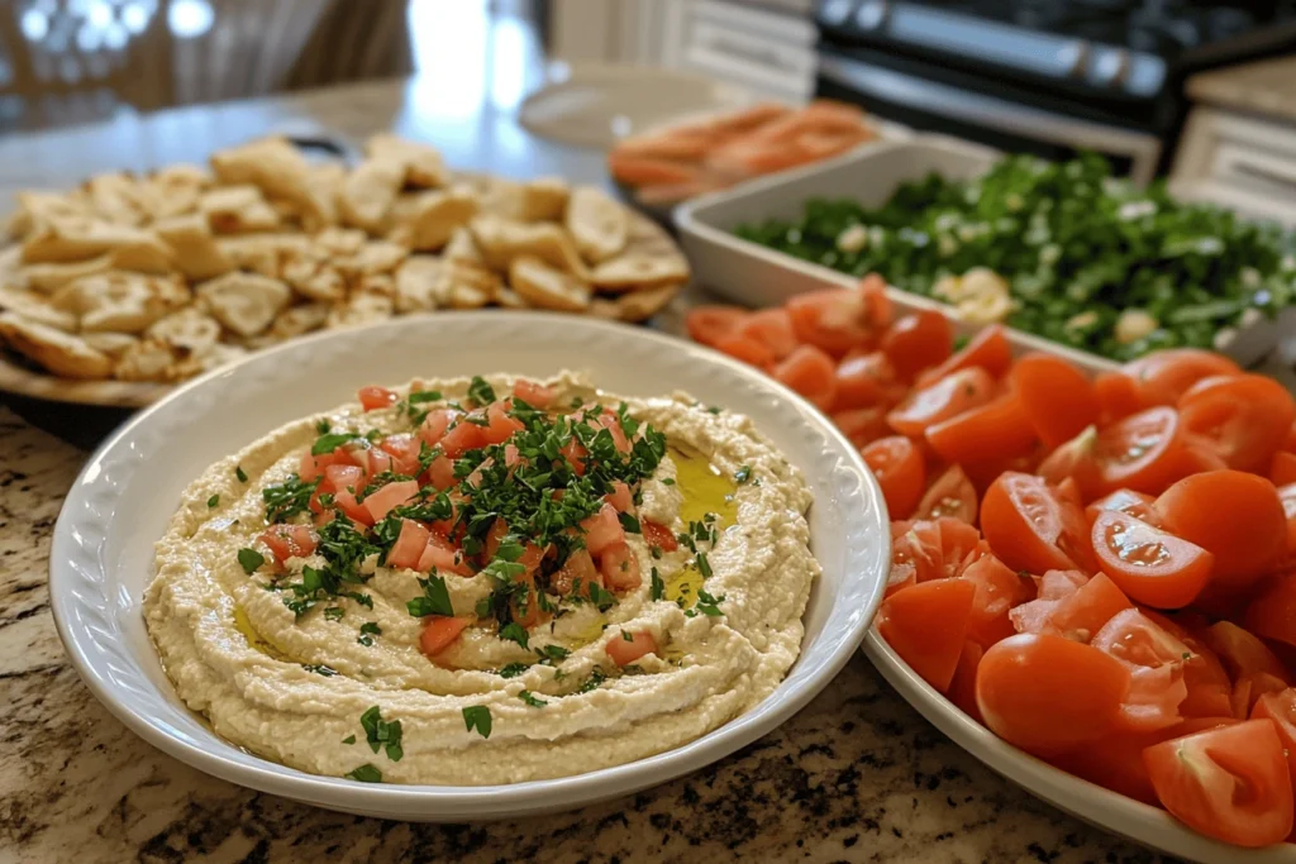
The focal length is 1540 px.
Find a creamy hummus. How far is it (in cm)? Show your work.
Pixel: (496, 663)
Endpoints: (149, 628), (818, 571)
Span in pixels = √((818 − 149)² + (628 − 571)²) = 671 px
True span ≈ 21.2 cm
Depth = focal length × true span ÷ span in pixels = 1540 × 21.2 ÷ 671 = 48.7 cm
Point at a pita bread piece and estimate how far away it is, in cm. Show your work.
Pixel: (246, 301)
Endpoints: (198, 294), (286, 304)
Span in pixels = √((286 − 198)² + (304 − 294)²) = 89 px
True span ≈ 4.1 cm
Depth = focal length × true span ÷ span in pixels = 1540 × 4.1 ÷ 89 = 70.9 cm
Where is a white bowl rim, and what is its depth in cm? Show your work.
Pixel: (456, 796)
Endpoints: (67, 653), (871, 621)
Span in pixels = √((871 − 67)² + (653 − 621)²) = 805 px
True span ≈ 22.8 cm
Depth = focal length × true span ÷ span in pixels = 1540 × 22.8 ÷ 805 = 43.6 cm
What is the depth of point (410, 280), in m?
0.742
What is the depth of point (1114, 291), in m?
0.799
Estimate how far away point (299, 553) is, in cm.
51.3
